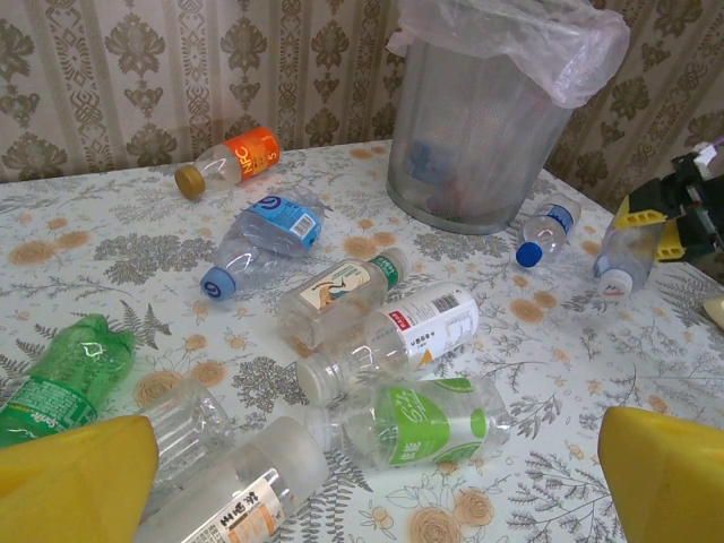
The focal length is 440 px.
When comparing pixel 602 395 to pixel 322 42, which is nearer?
pixel 602 395

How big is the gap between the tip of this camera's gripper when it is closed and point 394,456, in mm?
262

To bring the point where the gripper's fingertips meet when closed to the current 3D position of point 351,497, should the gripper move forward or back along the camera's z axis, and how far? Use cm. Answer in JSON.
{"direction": "forward", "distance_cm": 24.2}

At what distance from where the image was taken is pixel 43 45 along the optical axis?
0.500 metres

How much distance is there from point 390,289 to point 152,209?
1.067ft

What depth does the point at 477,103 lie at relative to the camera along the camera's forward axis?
50.4cm

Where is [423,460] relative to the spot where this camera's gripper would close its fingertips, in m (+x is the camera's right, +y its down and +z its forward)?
(0.044, 0.115, 0.254)

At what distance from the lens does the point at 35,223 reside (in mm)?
506

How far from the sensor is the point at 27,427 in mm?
277

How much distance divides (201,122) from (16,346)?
1.316ft

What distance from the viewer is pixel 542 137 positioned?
1.778 ft

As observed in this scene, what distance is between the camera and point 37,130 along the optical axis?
1.790 ft

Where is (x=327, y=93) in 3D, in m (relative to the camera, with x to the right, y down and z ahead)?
(-0.065, -0.302, 0.742)

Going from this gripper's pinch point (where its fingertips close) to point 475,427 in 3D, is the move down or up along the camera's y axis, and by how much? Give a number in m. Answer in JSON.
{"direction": "down", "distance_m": 0.085}

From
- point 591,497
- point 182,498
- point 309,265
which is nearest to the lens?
point 182,498

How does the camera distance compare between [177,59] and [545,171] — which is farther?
[545,171]

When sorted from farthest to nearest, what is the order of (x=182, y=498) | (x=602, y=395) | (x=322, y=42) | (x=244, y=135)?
1. (x=322, y=42)
2. (x=244, y=135)
3. (x=602, y=395)
4. (x=182, y=498)

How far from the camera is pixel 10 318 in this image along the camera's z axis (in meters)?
0.405

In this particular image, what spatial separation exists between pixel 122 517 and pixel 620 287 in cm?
55.8

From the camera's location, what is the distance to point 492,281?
0.566 m

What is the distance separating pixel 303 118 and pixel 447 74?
1.043 feet

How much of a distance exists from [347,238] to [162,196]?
254 millimetres

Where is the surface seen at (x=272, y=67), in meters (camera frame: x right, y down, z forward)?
(-0.142, -0.309, 0.661)

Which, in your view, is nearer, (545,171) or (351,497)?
(351,497)

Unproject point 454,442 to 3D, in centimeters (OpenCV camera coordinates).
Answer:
(6.8, 13.1, 33.8)

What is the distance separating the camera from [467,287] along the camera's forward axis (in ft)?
1.798

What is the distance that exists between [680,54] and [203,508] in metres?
0.872
